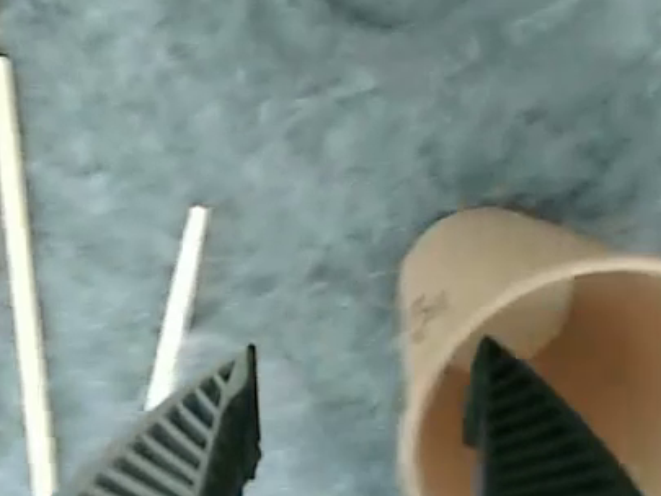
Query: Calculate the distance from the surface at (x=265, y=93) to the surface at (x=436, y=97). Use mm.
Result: 48 millimeters
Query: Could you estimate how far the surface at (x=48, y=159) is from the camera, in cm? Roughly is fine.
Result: 22 centimeters
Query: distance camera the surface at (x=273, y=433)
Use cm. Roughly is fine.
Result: 24 centimeters
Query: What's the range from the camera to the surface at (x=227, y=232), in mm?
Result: 221 millimeters
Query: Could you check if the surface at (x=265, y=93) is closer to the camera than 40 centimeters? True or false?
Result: True
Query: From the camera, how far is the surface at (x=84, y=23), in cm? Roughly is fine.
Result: 21 centimeters
